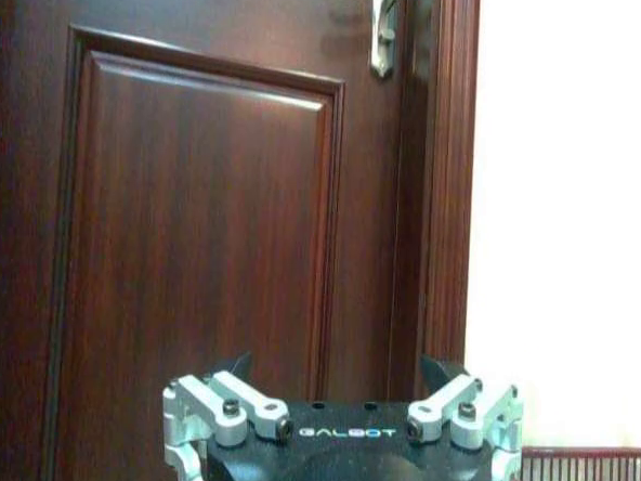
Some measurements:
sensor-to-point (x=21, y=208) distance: 52.6 centimetres.
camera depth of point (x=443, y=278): 55.6 centimetres.
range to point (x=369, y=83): 65.5 centimetres.
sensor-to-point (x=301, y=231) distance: 62.6 centimetres.
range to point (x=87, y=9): 55.2 centimetres.
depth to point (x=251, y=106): 60.9 centimetres.
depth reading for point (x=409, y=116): 63.1 centimetres.
